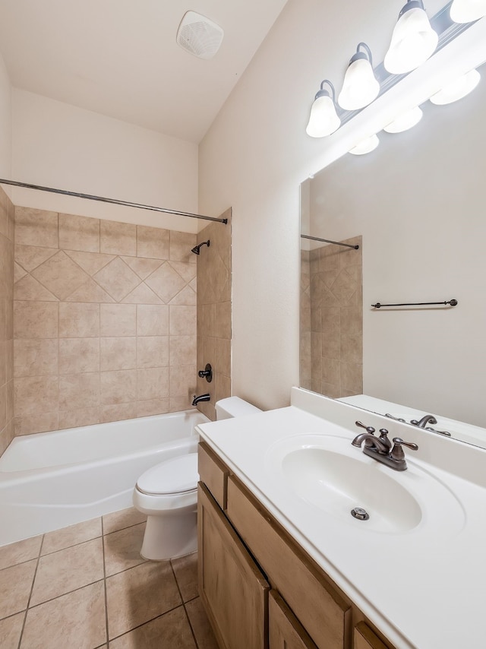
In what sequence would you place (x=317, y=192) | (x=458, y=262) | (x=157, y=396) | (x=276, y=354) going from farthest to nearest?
(x=157, y=396) → (x=276, y=354) → (x=317, y=192) → (x=458, y=262)

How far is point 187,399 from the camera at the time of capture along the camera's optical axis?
2.49 meters

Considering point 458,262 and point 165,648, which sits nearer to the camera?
point 458,262

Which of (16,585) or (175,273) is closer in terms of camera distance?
(16,585)

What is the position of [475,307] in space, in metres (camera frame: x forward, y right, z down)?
(0.72, 0.60, -0.04)

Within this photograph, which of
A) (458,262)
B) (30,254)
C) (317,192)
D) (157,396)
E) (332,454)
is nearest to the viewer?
(458,262)

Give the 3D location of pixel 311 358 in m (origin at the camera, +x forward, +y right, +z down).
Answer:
(1.24, 0.31, 0.15)

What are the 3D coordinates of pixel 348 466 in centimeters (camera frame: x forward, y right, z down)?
(85, 32, 43)

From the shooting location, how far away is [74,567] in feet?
4.38

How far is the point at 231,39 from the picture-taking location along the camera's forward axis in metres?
1.52

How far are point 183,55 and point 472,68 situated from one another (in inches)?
63.1

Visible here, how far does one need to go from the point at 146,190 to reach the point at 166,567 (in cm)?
255

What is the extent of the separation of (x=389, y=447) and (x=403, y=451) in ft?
0.24

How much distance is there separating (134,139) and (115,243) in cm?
89

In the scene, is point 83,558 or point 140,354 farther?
point 140,354

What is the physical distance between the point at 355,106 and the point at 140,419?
2.33 metres

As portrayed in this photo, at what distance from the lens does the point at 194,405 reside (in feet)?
7.60

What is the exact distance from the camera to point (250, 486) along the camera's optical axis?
696mm

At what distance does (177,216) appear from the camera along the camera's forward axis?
8.02 feet

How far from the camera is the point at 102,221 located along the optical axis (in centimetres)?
216

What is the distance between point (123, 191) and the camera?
2.25 m

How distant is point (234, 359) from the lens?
1.86 meters

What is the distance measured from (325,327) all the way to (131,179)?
6.75 ft
